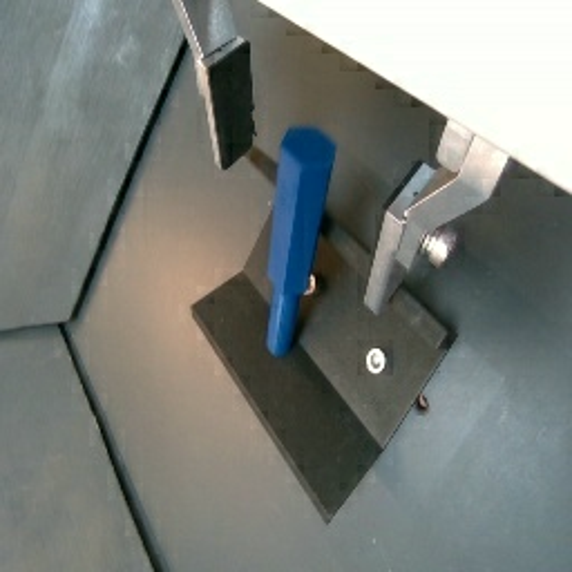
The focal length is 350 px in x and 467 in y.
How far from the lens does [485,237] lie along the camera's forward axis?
168 mm

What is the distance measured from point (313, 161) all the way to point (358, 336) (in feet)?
0.292

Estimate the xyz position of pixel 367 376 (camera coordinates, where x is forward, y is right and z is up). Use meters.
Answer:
(0.185, 0.047, -0.036)

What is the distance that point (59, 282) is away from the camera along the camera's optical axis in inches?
13.05

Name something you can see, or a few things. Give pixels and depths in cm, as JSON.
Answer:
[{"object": "dark L-shaped fixture", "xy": [336, 387], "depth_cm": 19.4}, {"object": "bright blue rod", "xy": [291, 240], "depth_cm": 14.5}]

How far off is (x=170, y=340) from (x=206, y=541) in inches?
4.43

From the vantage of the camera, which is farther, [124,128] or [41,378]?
[41,378]

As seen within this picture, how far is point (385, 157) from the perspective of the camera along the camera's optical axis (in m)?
0.197

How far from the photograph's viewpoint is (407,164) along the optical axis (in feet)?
0.621

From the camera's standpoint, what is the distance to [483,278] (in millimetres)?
167

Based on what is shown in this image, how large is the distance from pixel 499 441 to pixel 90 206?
1.091 ft

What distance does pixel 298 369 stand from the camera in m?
0.198

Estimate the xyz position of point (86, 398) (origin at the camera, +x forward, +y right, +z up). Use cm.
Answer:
(31.9, -17.9, -7.9)

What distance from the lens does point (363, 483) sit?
0.189m

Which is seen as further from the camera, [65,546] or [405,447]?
[65,546]

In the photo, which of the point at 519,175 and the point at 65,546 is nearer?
the point at 519,175

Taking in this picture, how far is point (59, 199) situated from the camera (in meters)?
0.311
